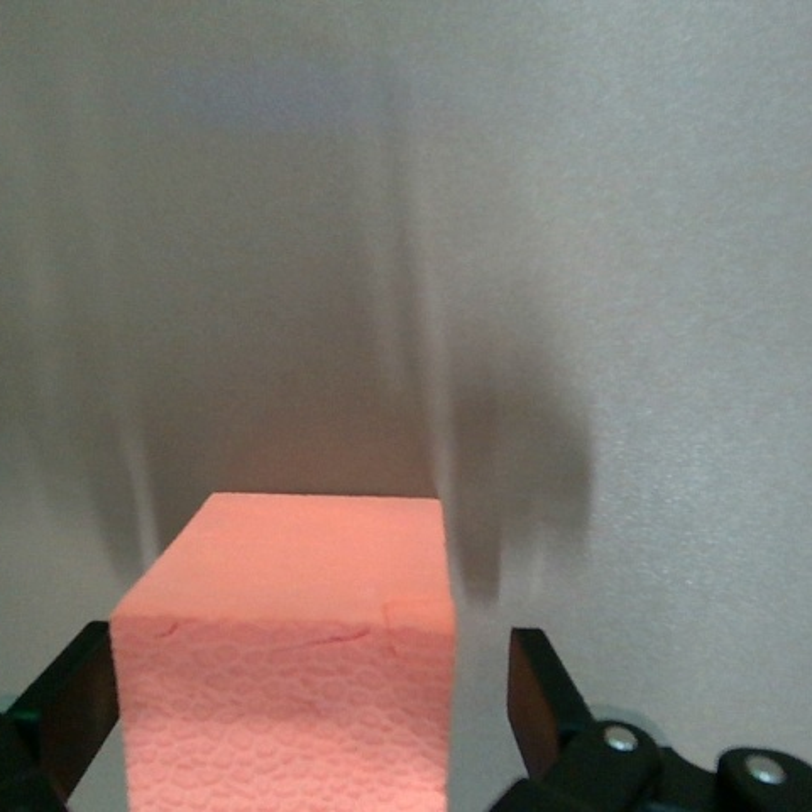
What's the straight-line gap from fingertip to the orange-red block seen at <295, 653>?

I'd put it at 59 millimetres.

